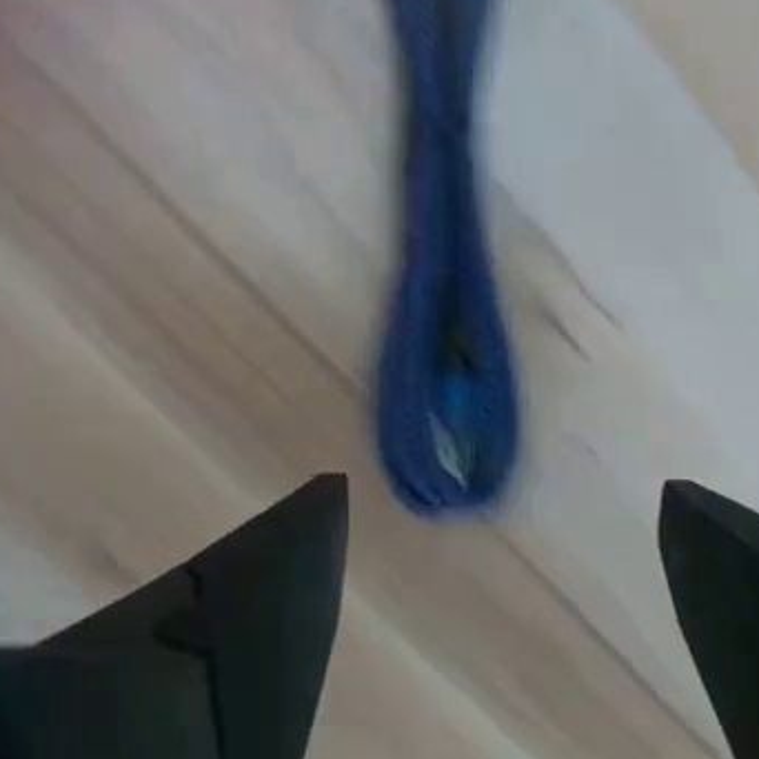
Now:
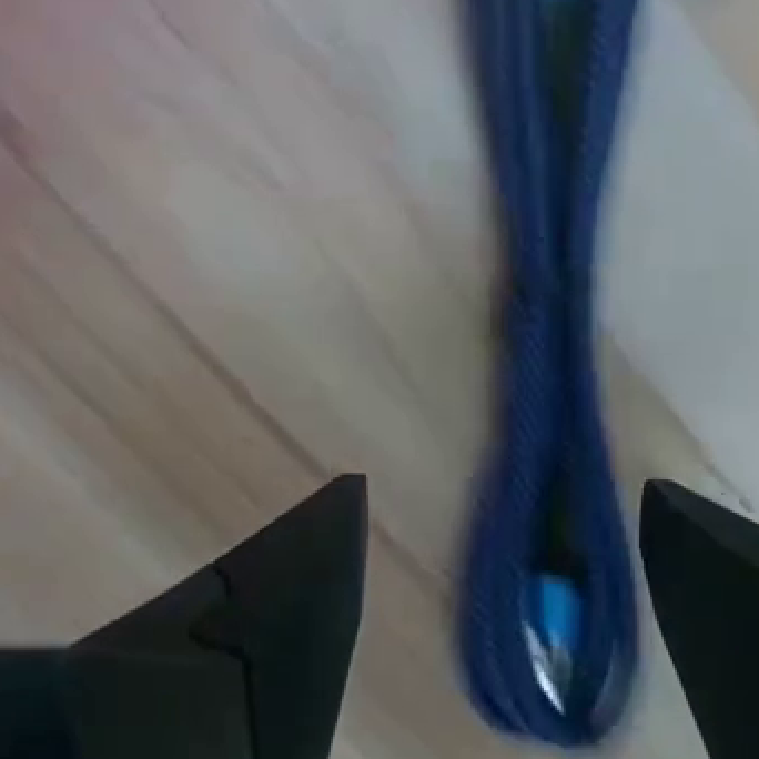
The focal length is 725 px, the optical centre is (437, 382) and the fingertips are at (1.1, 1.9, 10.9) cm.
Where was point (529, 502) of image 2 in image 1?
[427, 310]
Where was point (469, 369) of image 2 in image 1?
[377, 204]
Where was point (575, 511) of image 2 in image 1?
[466, 320]
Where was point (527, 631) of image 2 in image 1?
[432, 425]
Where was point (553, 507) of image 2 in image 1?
[448, 317]
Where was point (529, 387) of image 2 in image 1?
[423, 211]
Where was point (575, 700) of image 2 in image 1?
[475, 478]
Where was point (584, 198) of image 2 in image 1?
[466, 48]
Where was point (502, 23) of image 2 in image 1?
out of view
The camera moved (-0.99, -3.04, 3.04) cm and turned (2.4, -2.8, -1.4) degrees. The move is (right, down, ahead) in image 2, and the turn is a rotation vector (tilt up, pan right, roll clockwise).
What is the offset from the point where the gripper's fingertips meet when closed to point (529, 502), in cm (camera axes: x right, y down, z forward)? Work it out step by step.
Same point in image 1: (427, 310)
Lens distortion: small
With the camera's turn undone = (427, 310) rotated by (-2.4, 2.8, 1.4) degrees = (464, 341)
Disparity in y = 341 - 502 = -161 px
Pixels from centre = 341 - 382 = -41 px
Depth = (focal length * move down - pixels from centre * move ahead) / disparity = (725 * (-3.04) - (-41) * 3.04) / (-161) = (-2204 - (-124.64)) / (-161) = -2079.36 / (-161) = 12.9 cm
Right of the camera = (x - centre x) * depth / focal length = (529 - 437) * 12.9 / 725 = 1.6 cm
Down from the camera = (y - centre y) * depth / focal length = (502 - 382) * 12.9 / 725 = 2.1 cm
From the fingertips = (right, down, depth) - fingertips = (1.6, 2.1, 12.9) - (1.1, 1.9, 10.9) = (0.5, 0.2, 2.0) cm
Is that point where the fingertips would close? no
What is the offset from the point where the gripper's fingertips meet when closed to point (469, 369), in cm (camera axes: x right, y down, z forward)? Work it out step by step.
Same point in image 1: (377, 204)
Lens distortion: small
With the camera's turn undone = (377, 204) rotated by (-2.4, 2.8, 1.4) degrees = (417, 235)
Disparity in y = 235 - 369 = -134 px
Pixels from centre = 235 - 382 = -147 px
Depth = (focal length * move down - pixels from centre * move ahead) / disparity = (725 * (-3.04) - (-147) * 3.04) / (-134) = (-2204 - (-446.88)) / (-134) = -1757.12 / (-134) = 13.1 cm
Right of the camera = (x - centre x) * depth / focal length = (469 - 437) * 13.1 / 725 = 0.6 cm
Down from the camera = (y - centre y) * depth / focal length = (369 - 382) * 13.1 / 725 = -0.2 cm
From the fingertips = (right, down, depth) - fingertips = (0.6, -0.2, 13.1) - (1.1, 1.9, 10.9) = (-0.5, -2.1, 2.2) cm
Is that point where the fingertips would close? no
